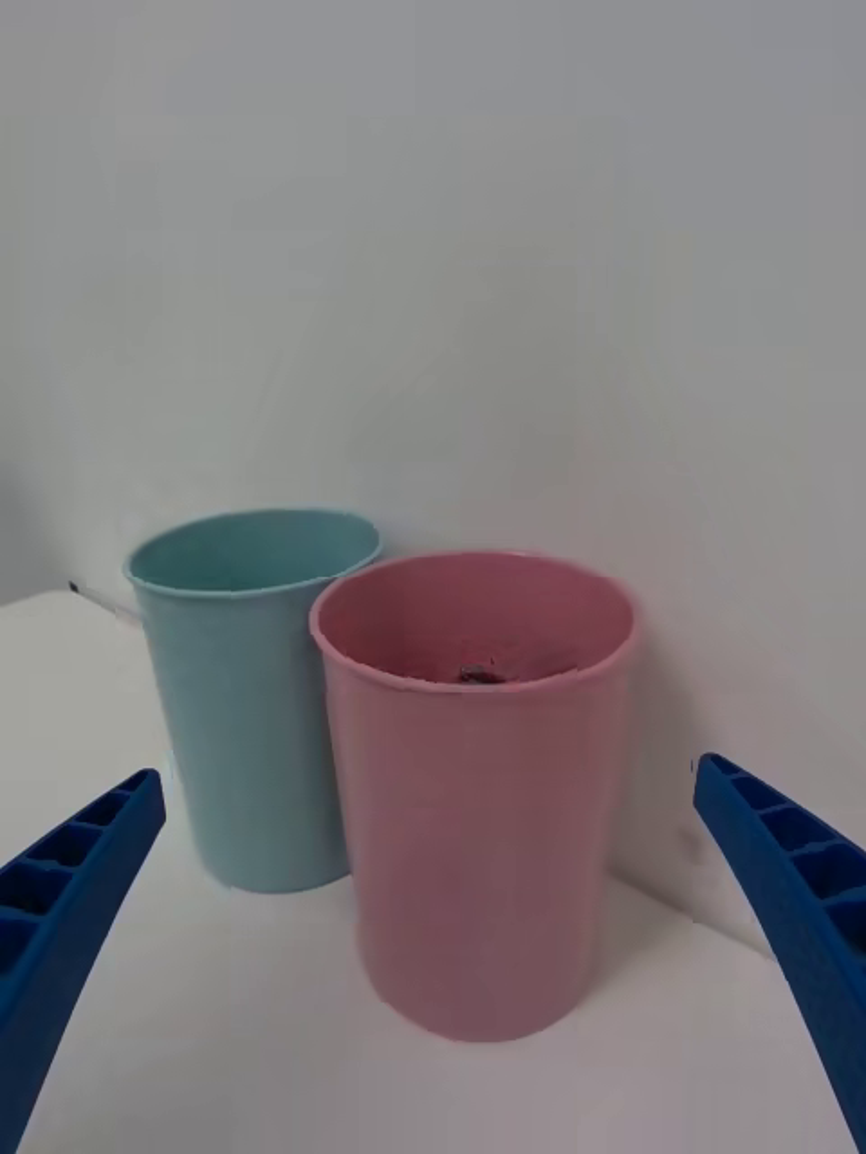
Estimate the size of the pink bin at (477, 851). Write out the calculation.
Actual size ≈ 26.2 cm
Edges: (474, 552), (474, 1039)
Size in pixels = 1039 − 552 = 487 px
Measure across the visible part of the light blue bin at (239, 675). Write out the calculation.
Actual size ≈ 25.5 cm
Edges: (220, 878), (257, 510)
Size in pixels = √((257 − 220)² + (878 − 510)²) = 370 px
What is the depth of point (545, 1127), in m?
0.328
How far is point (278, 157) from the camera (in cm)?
47.0
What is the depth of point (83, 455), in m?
0.810
